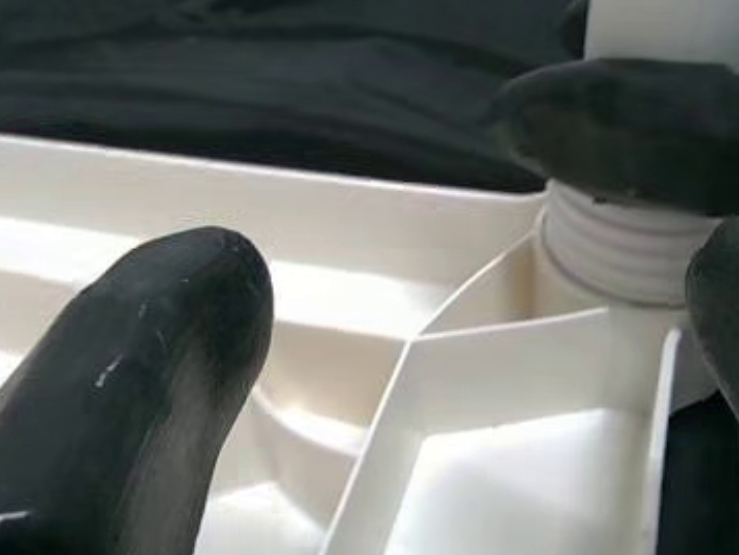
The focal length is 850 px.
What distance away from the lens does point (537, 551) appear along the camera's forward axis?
161 millimetres

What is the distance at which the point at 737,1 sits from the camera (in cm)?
13.7

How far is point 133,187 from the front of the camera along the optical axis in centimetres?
24.3

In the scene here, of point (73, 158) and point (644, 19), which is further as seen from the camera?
point (73, 158)

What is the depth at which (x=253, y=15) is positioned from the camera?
0.378 meters

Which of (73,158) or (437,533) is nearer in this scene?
(437,533)

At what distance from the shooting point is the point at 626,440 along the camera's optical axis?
176 millimetres

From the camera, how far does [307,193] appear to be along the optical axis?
22.5 cm

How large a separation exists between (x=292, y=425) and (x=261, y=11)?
255 mm

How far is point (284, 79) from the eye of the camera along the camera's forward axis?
1.077ft

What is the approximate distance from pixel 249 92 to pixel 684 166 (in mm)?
217

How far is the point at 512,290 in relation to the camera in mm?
196

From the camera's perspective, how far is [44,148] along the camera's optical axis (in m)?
0.246

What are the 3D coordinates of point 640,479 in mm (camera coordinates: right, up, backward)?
(54, -40, -168)

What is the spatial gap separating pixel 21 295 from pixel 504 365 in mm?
124

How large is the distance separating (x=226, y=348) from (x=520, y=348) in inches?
3.89

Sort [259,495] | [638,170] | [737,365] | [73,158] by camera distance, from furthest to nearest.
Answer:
[73,158]
[259,495]
[638,170]
[737,365]

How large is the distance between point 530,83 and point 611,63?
0.016 m

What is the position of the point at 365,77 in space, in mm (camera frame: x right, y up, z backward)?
(-1, 79, -327)

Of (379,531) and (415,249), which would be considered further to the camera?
(415,249)

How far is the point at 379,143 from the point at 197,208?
7.6 centimetres

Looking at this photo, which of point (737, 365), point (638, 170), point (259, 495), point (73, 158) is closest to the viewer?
point (737, 365)

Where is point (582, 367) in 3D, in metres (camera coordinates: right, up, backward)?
(0.045, -0.019, -0.178)
